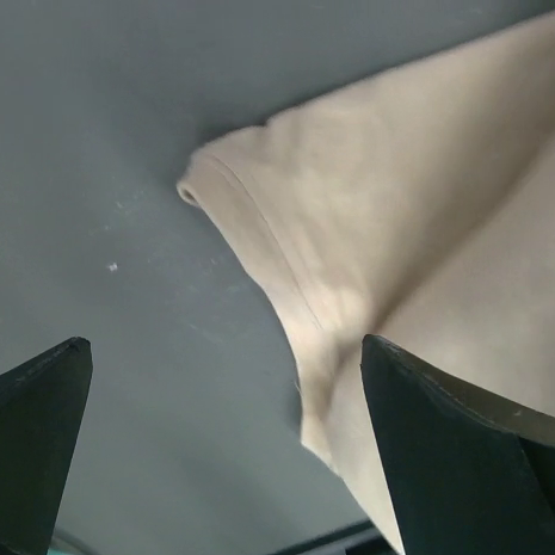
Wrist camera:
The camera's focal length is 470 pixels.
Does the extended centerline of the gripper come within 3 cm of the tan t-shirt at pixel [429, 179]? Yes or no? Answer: No.
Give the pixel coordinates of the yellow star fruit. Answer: There isn't a yellow star fruit in this view.
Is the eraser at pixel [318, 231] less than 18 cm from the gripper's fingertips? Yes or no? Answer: I don't see the eraser anywhere in the frame.
